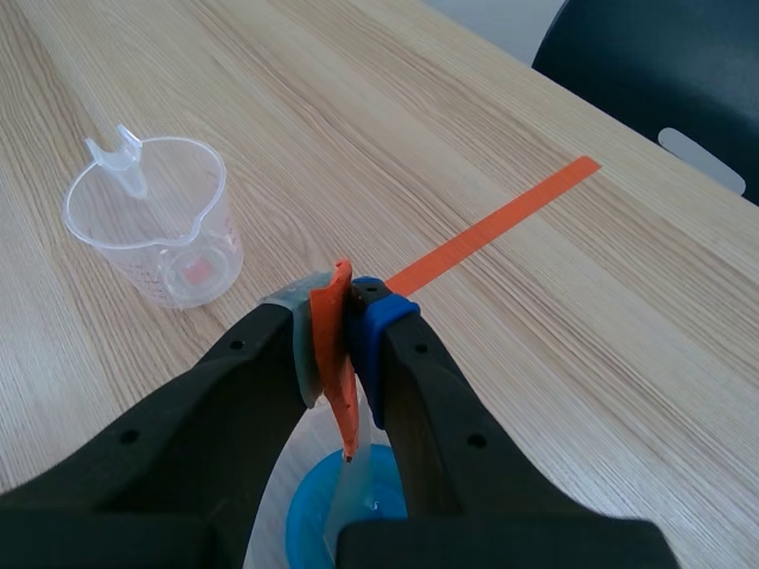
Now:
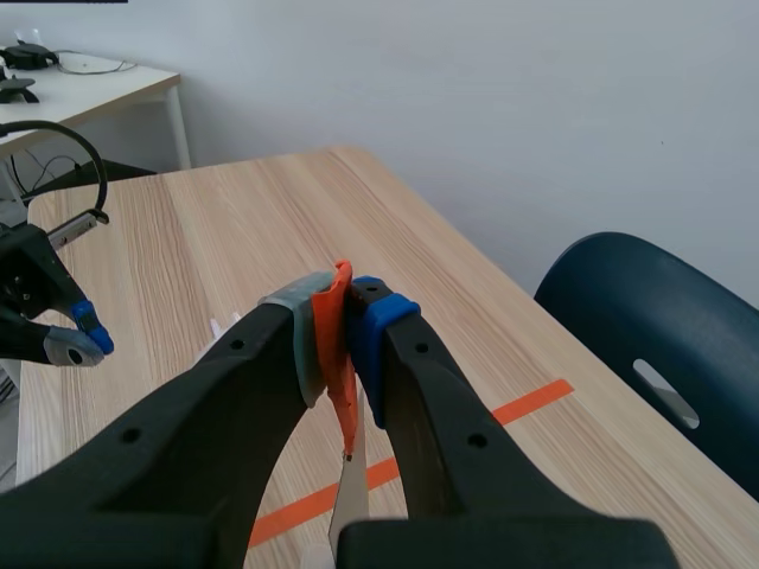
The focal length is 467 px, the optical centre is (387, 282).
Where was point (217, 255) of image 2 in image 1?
[105, 79]
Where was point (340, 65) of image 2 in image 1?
out of view
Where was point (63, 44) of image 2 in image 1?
out of view
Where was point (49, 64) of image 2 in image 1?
out of view
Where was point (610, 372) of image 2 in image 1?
[643, 140]
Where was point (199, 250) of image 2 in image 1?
[79, 77]
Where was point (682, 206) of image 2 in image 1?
out of view
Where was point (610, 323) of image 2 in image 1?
[630, 87]
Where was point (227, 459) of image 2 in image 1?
on the gripper
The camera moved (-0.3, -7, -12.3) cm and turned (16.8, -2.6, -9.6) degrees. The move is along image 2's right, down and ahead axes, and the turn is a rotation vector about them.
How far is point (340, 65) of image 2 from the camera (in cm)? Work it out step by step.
In image 1: out of view, so can't triangulate
Depth ≈ 96.2 cm
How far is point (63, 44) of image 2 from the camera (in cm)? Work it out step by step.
In image 1: out of view, so can't triangulate
Depth ≈ 126.5 cm
